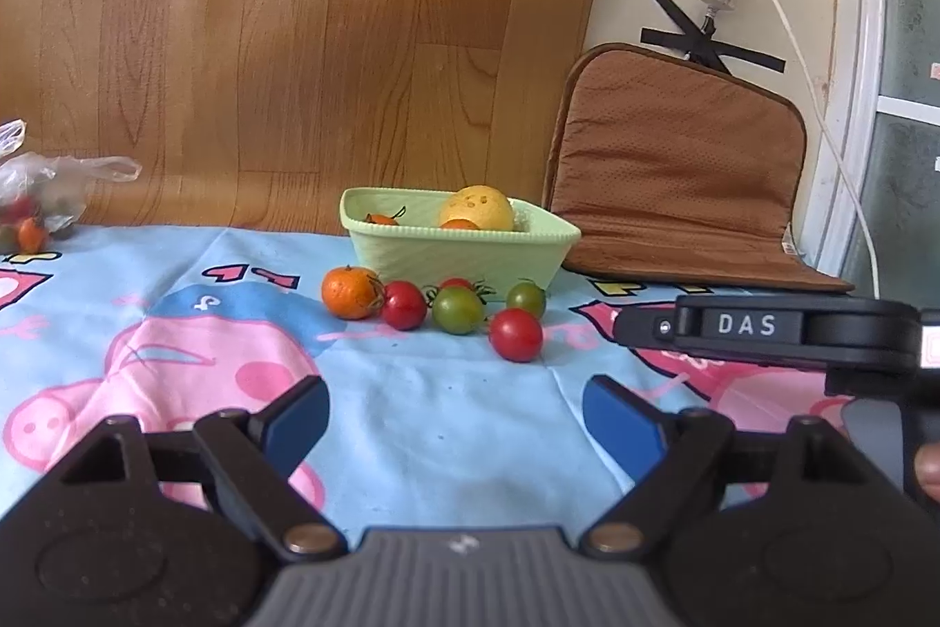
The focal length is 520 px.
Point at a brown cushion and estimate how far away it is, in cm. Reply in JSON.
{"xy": [675, 168], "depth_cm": 56.0}
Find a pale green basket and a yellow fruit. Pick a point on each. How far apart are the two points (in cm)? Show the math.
Pale green basket: at (417, 252), depth ≈ 33.3 cm
Yellow fruit: at (483, 205), depth ≈ 43.8 cm
Difference across the image ≈ 6.3 cm
Depth difference = 43.8 - 33.3 = 10.5 cm
Distance = √(difference across the image² + depth difference²) = √(6.3² + 10.5²) = 12.2 cm
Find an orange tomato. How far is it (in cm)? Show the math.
Position in the image: (352, 292)
Opposite edges: (352, 267), (352, 319)
Size in the image = 319 - 267 = 52 px
Physical size ≈ 3.2 cm
Depth = focal length · physical size / size in the image = 520 · 3.2 / 52 = 32.0 cm
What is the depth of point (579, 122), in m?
0.532
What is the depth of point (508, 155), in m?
0.550
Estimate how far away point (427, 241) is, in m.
0.329
